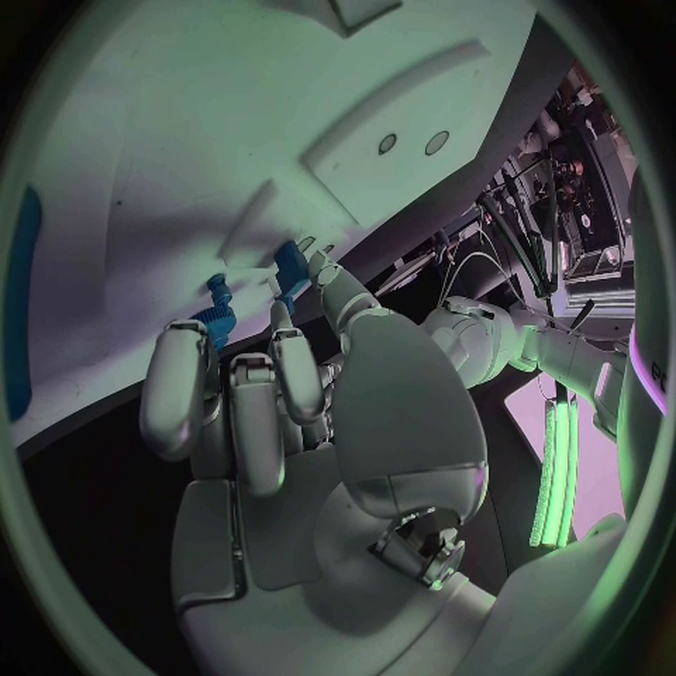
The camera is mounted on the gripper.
- How far is the surface at column 428, row 196 from where the picture was taken?
A: 10.5 cm
B: 21.3 cm
C: 43.0 cm
- B
- Range to the surface at column 224, row 192?
A: 6.6 cm
B: 12.9 cm
- A
- Let me check the distance from the surface at column 416, row 173 to the surface at column 428, row 196.
A: 56.6 cm
B: 11.7 cm
C: 25.8 cm
- B
- Has the surface at column 231, row 221 got more than 20 cm of space between it and the camera?
A: No
B: Yes
- A
- Which has the larger distance to the camera, the surface at column 392, row 131 or the surface at column 379, row 230?
A: the surface at column 392, row 131
B: the surface at column 379, row 230
- B
